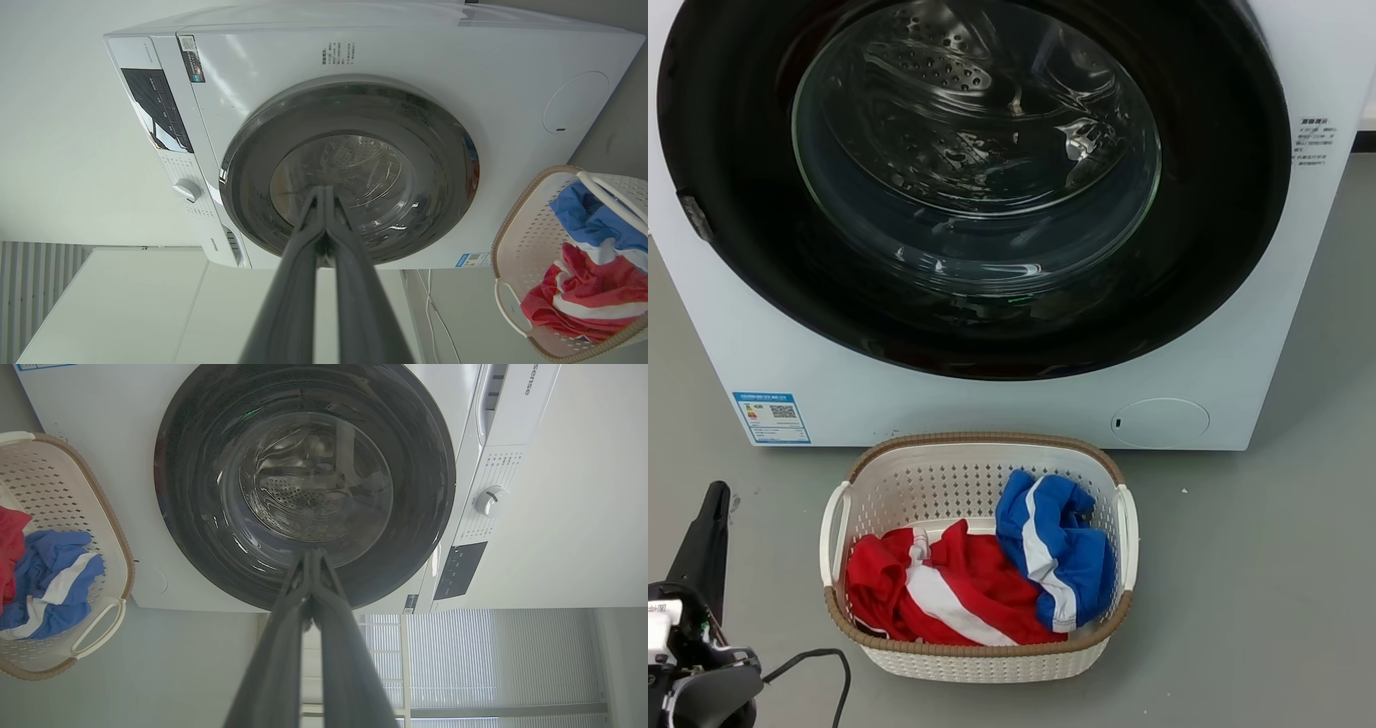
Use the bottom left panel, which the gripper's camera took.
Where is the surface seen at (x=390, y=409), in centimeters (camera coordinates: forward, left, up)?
(35.5, -9.8, 18.9)

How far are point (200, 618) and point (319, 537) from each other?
29.30 inches

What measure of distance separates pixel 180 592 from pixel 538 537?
815mm

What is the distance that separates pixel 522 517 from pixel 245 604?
2.094 ft

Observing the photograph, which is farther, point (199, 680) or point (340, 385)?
point (199, 680)

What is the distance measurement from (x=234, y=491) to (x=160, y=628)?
57.5 centimetres

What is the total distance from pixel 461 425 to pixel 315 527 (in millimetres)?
320

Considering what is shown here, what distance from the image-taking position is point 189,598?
0.604 m

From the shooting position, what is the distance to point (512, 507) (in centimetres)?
47.4

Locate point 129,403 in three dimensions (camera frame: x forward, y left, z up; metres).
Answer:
(0.372, 0.300, 0.214)

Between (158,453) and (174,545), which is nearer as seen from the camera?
(158,453)

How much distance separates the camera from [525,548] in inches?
20.77

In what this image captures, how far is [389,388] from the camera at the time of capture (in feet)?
1.109

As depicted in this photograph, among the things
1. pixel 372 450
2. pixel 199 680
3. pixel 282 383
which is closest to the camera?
pixel 282 383

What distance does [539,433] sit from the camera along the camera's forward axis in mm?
399

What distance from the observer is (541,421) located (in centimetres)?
38.7

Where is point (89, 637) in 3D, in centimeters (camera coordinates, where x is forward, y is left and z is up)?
(38.0, 37.3, -15.6)

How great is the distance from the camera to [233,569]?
491 mm

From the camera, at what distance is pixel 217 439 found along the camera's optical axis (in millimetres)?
384

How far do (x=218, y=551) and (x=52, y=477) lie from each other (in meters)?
0.273

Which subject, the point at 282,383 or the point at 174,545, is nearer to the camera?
the point at 282,383

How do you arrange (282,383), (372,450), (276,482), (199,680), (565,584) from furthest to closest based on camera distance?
1. (199,680)
2. (565,584)
3. (276,482)
4. (372,450)
5. (282,383)

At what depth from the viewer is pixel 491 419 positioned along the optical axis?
1.280ft
